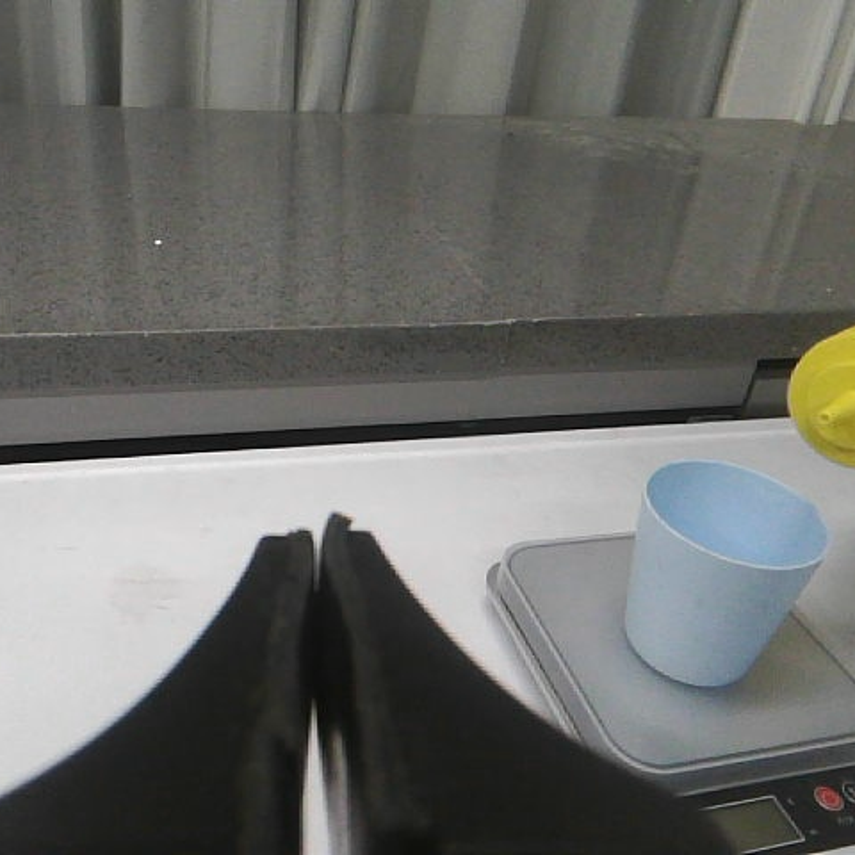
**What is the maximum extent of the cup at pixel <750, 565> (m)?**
0.101 m

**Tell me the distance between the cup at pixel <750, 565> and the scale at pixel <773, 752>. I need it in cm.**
9.2 cm

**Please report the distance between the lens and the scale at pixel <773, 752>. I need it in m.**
0.372 m

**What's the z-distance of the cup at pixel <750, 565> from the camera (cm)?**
34.5 cm

